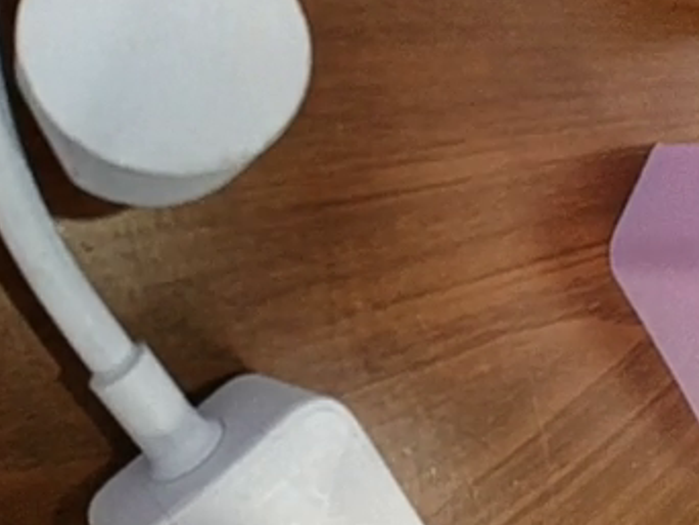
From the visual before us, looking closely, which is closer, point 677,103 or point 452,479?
point 452,479

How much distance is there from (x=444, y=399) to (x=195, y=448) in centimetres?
7.0

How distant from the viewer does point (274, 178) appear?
0.404 ft

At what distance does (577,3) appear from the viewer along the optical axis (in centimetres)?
17.2

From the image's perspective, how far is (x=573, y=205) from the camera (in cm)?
17.2

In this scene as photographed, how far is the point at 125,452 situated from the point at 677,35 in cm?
20.5

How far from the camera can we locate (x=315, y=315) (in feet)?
0.426

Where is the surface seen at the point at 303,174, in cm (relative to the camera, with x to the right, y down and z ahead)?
(-0.8, -1.6, 12.7)

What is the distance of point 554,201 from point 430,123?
0.045 meters

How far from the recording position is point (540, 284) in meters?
0.166

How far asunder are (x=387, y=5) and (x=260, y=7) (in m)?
0.062

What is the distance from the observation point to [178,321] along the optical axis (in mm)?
114

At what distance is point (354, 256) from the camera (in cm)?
13.4

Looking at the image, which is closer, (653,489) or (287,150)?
(287,150)

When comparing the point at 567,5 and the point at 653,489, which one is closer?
the point at 567,5

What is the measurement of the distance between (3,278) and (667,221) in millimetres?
159

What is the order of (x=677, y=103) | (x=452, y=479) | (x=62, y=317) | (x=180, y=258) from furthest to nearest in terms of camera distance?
(x=677, y=103) → (x=452, y=479) → (x=180, y=258) → (x=62, y=317)

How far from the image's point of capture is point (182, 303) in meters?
0.115

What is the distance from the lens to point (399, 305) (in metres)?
0.141

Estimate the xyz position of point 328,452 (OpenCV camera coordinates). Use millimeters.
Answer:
(-3, 28, 100)

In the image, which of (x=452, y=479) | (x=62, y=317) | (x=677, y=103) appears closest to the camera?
(x=62, y=317)

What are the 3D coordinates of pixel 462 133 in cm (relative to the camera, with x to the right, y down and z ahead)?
(2.5, -2.8, 14.9)
